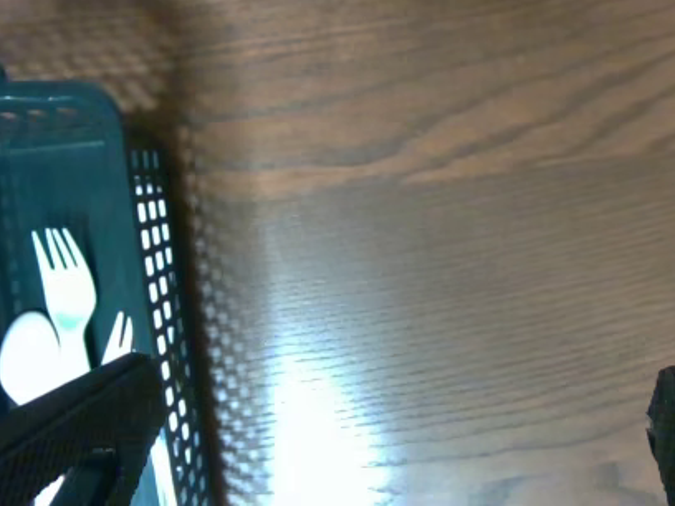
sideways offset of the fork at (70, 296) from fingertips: 18 cm left.
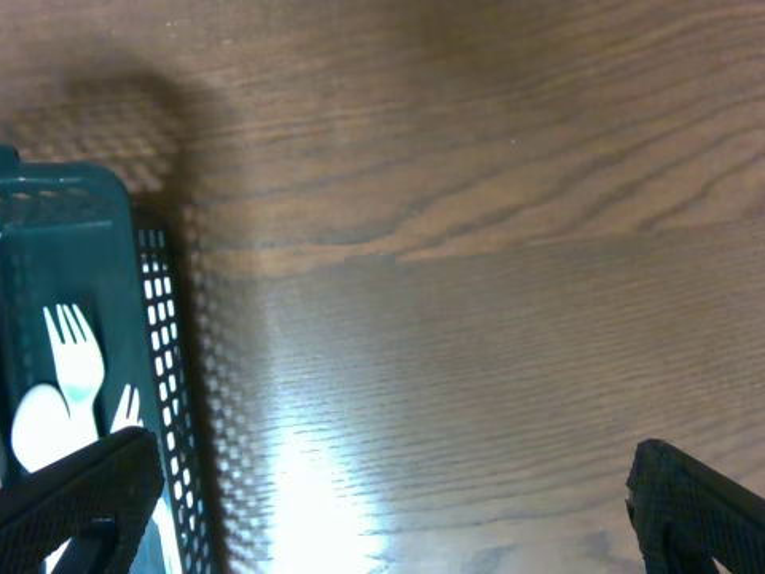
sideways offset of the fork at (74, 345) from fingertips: 18 cm left.
